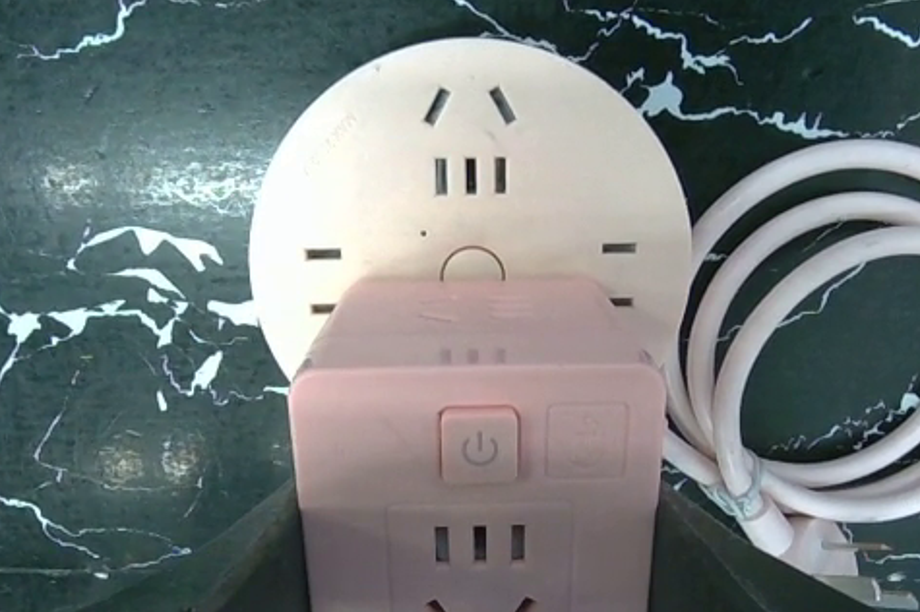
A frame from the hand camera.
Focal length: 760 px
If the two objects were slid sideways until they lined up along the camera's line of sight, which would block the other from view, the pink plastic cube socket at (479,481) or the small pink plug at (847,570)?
the pink plastic cube socket
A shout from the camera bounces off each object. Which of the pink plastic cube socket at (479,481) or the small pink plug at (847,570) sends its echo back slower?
the small pink plug
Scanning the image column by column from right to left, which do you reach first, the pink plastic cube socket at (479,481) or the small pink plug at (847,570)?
the small pink plug
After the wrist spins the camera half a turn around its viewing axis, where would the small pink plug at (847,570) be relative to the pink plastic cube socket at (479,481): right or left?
left
